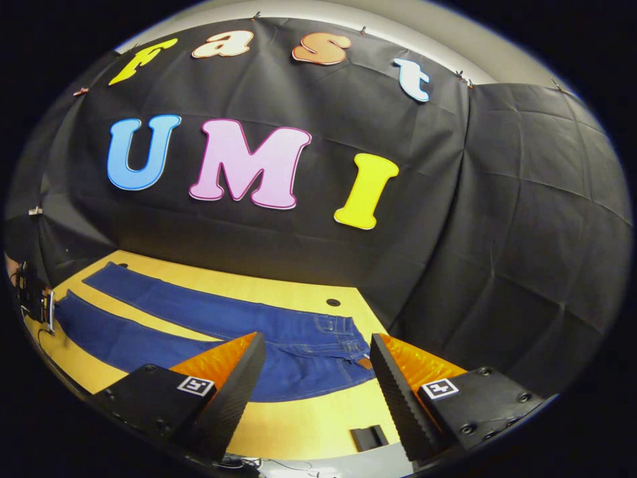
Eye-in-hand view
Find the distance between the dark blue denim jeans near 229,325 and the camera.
47.8 cm.

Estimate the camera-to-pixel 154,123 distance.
41.1 cm.

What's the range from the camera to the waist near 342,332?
54.6 cm.

